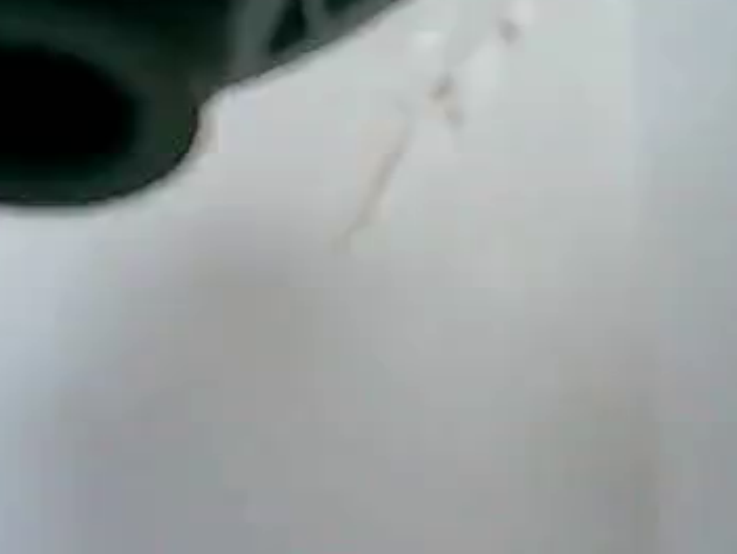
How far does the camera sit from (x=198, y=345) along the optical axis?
179mm

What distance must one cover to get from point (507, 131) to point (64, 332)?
0.294 ft

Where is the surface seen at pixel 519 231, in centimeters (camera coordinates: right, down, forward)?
(2.8, -0.8, 17.9)

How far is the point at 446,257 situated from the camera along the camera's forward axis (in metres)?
0.179

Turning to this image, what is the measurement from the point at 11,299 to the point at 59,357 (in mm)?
14

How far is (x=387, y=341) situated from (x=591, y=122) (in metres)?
0.055

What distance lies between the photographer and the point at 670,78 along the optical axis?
17.7 centimetres

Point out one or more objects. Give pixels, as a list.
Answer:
- black sleeve [15, 112]

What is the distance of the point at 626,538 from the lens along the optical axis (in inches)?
7.35

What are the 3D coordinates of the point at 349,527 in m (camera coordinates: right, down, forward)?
(-0.004, 0.049, 0.184)

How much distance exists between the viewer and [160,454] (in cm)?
18.1

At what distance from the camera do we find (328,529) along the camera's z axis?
0.603 ft

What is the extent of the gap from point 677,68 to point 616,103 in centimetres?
1.3

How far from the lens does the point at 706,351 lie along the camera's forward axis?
183mm

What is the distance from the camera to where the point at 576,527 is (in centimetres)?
18.6
